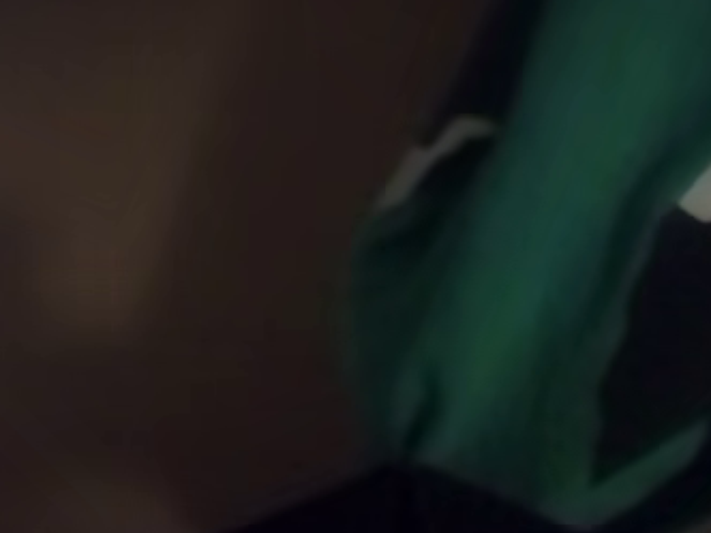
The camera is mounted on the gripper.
deeper object, the point at 170,58 vs the point at 356,140:
The point at 170,58.
viewer distance to the point at 482,311:
12 centimeters.
depth of the point at 255,360:
23 centimeters.
real distance the point at 255,360 to the point at 356,140:
8 centimeters.
